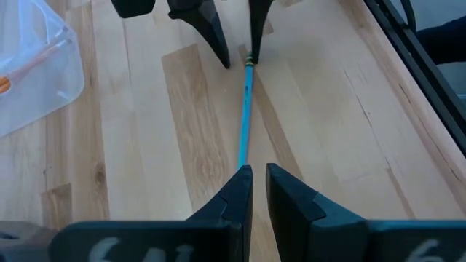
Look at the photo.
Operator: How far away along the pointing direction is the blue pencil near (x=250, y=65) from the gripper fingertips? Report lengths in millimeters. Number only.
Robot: 166
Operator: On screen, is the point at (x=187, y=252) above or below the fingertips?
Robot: Below.
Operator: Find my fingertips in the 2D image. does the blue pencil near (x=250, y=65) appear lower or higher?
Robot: Higher.
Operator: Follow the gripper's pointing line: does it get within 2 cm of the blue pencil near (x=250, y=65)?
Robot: No.
